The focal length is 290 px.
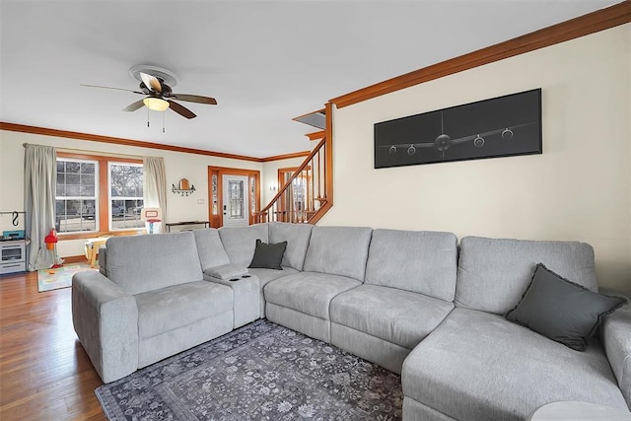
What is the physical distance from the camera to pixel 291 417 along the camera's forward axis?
1.62 m

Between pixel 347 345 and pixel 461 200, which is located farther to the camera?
pixel 461 200

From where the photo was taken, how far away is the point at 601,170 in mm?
2102

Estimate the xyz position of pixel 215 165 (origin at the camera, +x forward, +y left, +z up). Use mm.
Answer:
(7875, 2750, 1246)

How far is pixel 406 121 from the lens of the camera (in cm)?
307

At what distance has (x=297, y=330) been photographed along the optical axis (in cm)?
265

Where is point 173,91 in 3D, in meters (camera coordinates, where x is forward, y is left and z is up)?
(3.44, 1.71, 1.43)

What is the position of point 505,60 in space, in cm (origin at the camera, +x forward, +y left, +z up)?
(249, -165, 130)

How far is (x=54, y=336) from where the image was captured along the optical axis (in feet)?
8.64

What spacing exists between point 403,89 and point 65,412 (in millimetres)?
3780

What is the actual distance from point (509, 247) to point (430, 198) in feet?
3.15

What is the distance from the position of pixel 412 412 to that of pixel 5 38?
3.93 meters

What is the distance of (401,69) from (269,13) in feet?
4.83

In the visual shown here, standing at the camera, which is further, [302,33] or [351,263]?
[351,263]

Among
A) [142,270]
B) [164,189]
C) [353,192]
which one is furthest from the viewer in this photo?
[164,189]

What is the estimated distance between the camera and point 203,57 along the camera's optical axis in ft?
8.69

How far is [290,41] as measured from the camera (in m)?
2.40

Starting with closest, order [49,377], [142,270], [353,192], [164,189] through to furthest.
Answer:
[49,377] < [142,270] < [353,192] < [164,189]

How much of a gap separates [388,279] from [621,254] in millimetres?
1657

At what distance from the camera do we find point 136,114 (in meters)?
4.41

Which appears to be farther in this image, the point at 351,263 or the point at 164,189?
the point at 164,189

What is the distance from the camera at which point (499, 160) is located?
253 cm

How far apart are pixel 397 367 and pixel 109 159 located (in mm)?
6698
